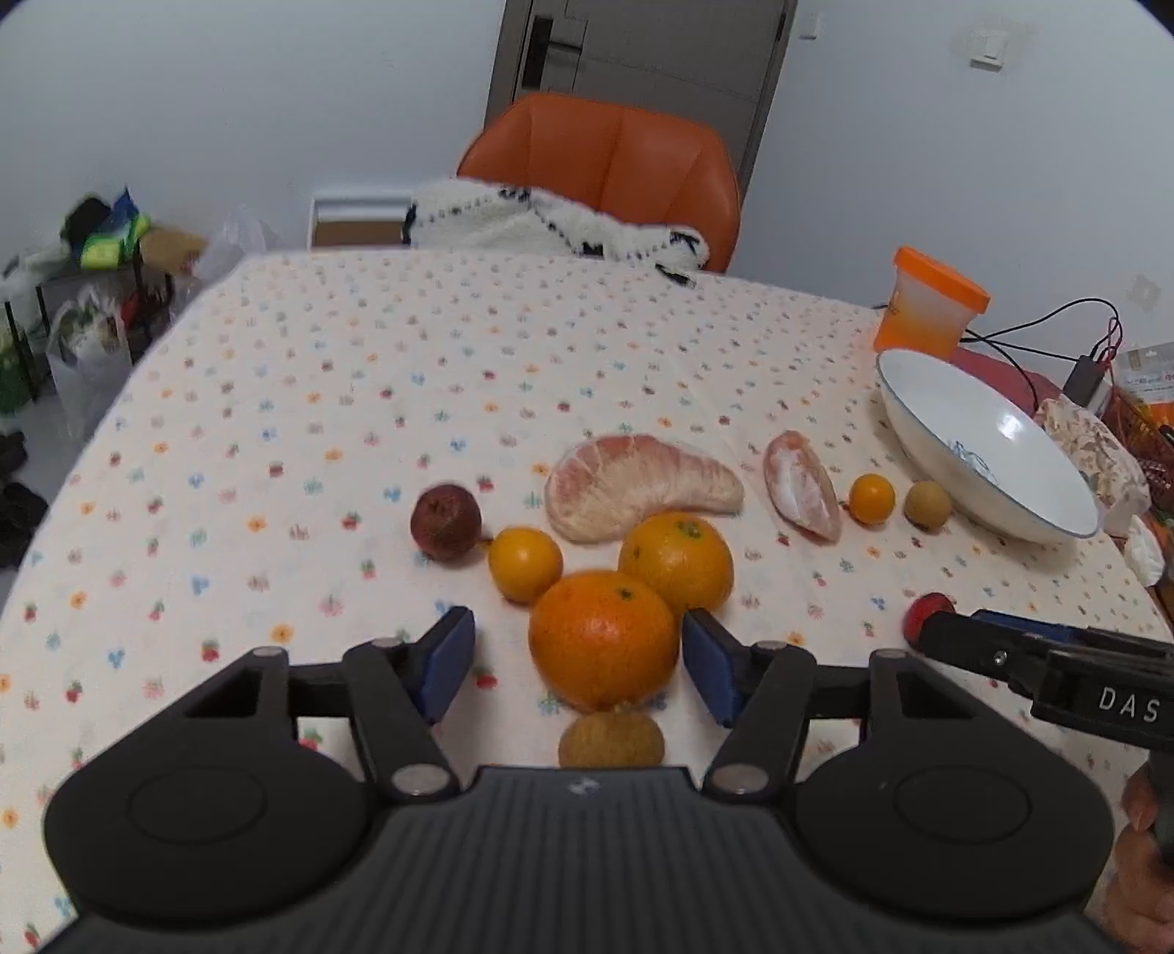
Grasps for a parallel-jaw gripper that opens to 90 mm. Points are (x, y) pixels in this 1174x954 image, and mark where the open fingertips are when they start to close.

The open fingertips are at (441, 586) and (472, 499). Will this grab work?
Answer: Yes

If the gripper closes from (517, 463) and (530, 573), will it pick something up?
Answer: No

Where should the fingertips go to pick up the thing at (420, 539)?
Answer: [[371, 553], [511, 514]]

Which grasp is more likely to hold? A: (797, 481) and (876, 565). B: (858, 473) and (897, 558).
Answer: B

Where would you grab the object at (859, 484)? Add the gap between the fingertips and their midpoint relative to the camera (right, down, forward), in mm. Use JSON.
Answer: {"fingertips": [[828, 472], [905, 549]], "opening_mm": 57, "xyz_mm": [140, 9, 244]}

